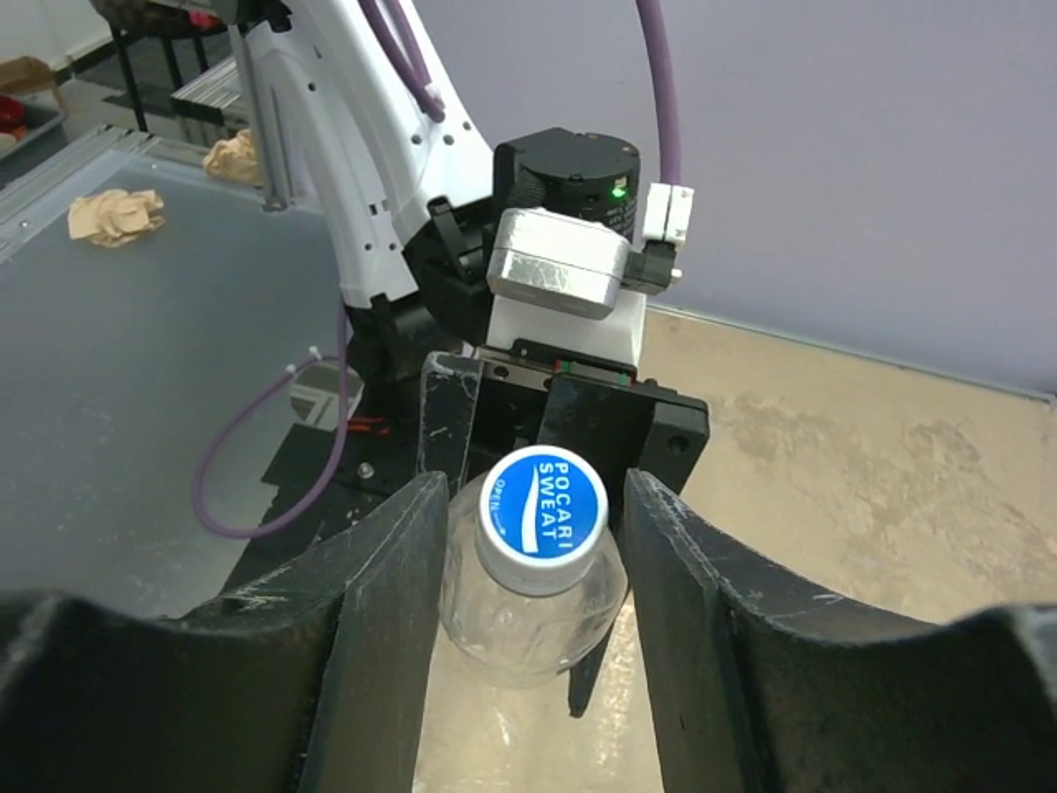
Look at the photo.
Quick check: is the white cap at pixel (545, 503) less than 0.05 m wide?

Yes

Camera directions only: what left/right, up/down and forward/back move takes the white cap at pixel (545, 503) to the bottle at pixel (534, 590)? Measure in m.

Left: 0.00 m, then down: 0.02 m, then forward: 0.01 m

